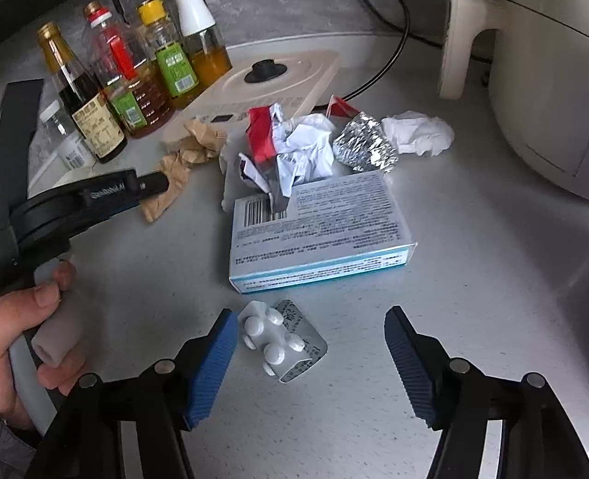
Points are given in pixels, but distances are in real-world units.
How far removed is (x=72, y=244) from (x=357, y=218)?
0.319 meters

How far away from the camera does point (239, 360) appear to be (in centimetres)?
15.1

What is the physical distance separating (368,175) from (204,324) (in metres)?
0.144

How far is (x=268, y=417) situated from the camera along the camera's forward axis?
128 millimetres

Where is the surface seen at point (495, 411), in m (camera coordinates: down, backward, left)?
(0.049, -0.054, -0.056)

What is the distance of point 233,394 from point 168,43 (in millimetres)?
423

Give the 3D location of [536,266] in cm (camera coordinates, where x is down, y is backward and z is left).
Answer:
(1.8, -13.3, -15.7)

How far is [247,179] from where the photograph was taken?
0.561 ft

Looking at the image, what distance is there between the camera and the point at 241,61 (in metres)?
0.378

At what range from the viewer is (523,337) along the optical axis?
114 millimetres

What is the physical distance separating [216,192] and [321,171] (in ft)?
0.330

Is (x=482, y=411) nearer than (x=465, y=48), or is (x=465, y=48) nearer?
(x=482, y=411)

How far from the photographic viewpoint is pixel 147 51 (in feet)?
0.994

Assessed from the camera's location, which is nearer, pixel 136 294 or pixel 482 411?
pixel 482 411

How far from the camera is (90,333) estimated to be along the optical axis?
183mm

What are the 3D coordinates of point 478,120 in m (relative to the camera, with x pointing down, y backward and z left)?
(-0.121, -0.224, -0.185)

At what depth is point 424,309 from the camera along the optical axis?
143 mm

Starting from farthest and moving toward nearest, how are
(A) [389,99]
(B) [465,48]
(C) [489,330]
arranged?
(A) [389,99], (B) [465,48], (C) [489,330]

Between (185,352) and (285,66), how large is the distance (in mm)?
345

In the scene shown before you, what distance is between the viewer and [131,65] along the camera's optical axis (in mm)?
280

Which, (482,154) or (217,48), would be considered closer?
(482,154)

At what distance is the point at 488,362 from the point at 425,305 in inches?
2.01

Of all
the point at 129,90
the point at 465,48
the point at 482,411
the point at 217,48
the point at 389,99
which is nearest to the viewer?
the point at 482,411
